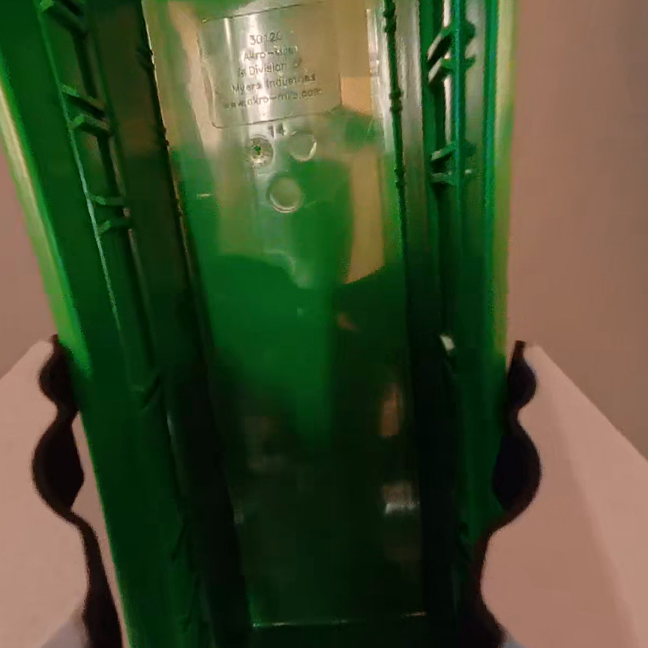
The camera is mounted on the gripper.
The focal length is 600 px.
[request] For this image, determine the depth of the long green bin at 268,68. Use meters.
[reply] ~0.192 m
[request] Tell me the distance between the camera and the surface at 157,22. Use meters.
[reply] ~0.190 m
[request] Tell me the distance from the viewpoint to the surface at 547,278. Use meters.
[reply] ~0.267 m
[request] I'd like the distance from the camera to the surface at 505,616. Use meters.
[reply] ~0.068 m
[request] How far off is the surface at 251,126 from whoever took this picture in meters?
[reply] ~0.194 m
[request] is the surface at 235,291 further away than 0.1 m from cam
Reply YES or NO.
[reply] YES
